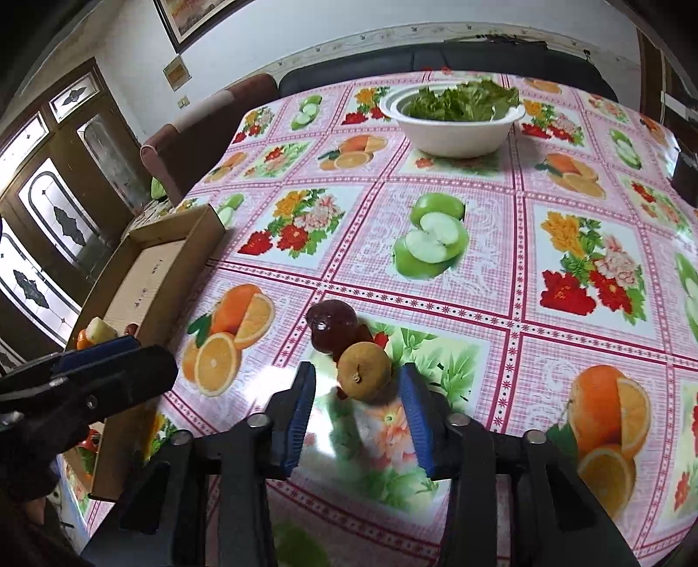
Any idea how far the surface at 196,285 is from the surface at 552,389?
around 28.1 cm
I'd like the distance from the camera to the surface at 552,389.
around 10.1 cm
Is the surface at 429,279 further away from the camera than the surface at 526,407? (Y/N)
Y
Work out which of the surface at 455,179 and the surface at 214,407 is closer to the camera.
the surface at 214,407
Looking at this photo, is the surface at 285,439 farther from the camera than the surface at 196,285? (Y/N)
N
Roughly how far is the surface at 455,179 from the surface at 214,407 in the actual scene?
around 25.2 cm
